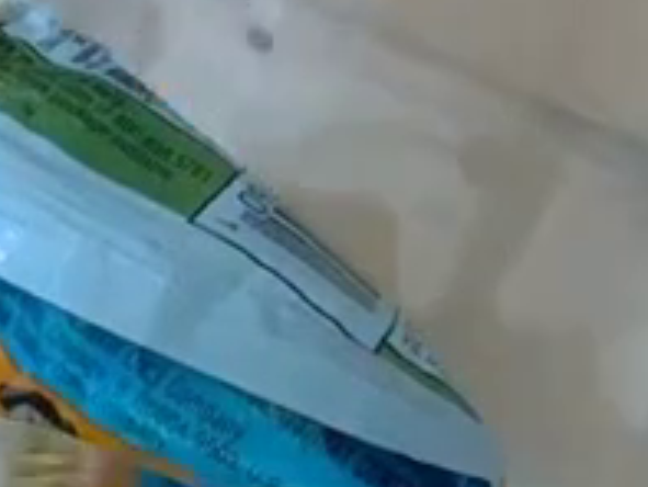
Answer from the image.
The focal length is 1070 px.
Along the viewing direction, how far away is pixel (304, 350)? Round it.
9 cm.
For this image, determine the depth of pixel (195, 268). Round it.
9 cm.
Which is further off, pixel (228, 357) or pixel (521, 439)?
Pixel (521, 439).
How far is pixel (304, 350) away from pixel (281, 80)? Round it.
11 cm.
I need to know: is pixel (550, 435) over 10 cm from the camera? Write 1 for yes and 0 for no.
1
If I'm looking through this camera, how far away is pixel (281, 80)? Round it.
19 cm.
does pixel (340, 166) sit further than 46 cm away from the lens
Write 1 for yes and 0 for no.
0
